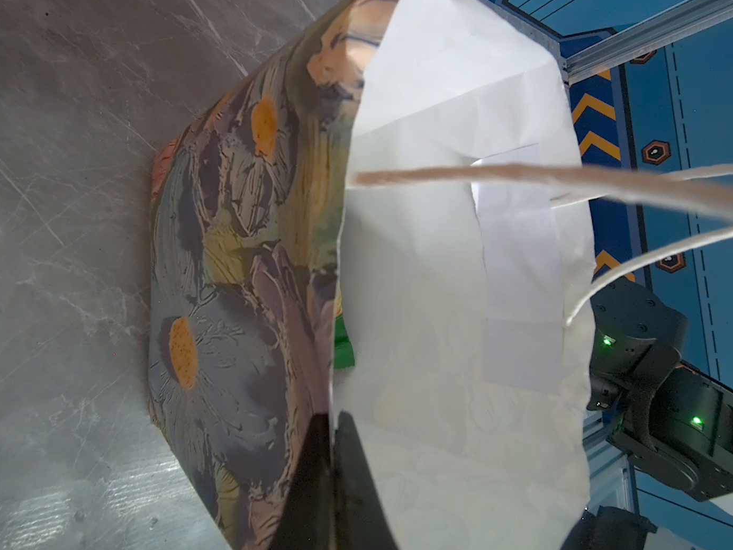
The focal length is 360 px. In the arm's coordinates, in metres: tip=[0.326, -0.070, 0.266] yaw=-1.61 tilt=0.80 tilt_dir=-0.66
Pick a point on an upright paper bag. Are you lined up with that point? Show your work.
Upright paper bag: pixel (233, 248)
Spot straight below the gripper: (296, 413)
Gap right in the picture: about -0.013 m
Gap up in the picture: about 0.052 m
Picture right, in the arm's axes = (cos(yaw), sin(yaw)) = (cos(-1.61), sin(-1.61)) = (-0.039, -0.999)
Picture up, in the arm's axes = (-sin(yaw), cos(yaw)) = (0.999, -0.039)
Move = gap right * picture right + gap up * picture up = -0.013 * (-0.039, -0.999) + 0.052 * (0.999, -0.039) = (0.052, 0.011) m
Goal = tip + move = (0.326, -0.070) + (0.052, 0.011) = (0.378, -0.059) m
Distance to move = sqrt(0.052^2 + 0.011^2) = 0.053 m
Lined up (within 0.02 m)? 0.053 >= 0.02, so no
